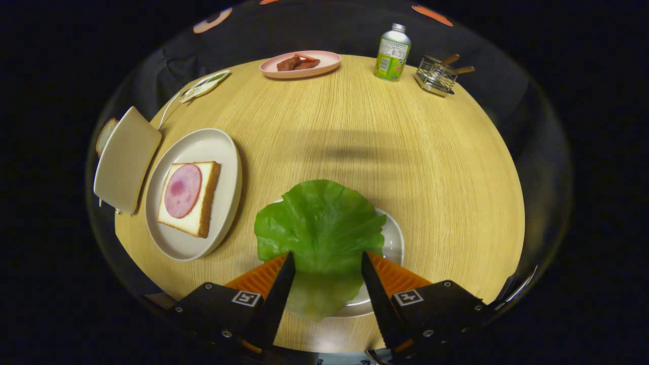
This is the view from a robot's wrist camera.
Depth reading at pixel x=421, y=193?
A: 0.191 m B: 0.419 m C: 0.087 m D: 0.040 m

A

Find the depth of pixel x=305, y=220.
A: 0.065 m B: 0.143 m

B

Tell me how far into the scene pixel x=282, y=145 sits, measured from the camera.
A: 0.216 m B: 0.424 m

A

How far would I have to move to get from pixel x=305, y=220 to pixel x=282, y=145 in a straight line?
A: 0.132 m B: 0.075 m

A

For my depth test, please say which of pixel x=286, y=169 and pixel x=284, y=299 is the farther object.
A: pixel x=284, y=299 B: pixel x=286, y=169

B

Is the separation between pixel x=218, y=215 and the camera under 0.4 m?
A: No B: Yes

B

Give me the depth of pixel x=355, y=66.
A: 0.680 m B: 0.318 m C: 1.455 m D: 3.114 m

B

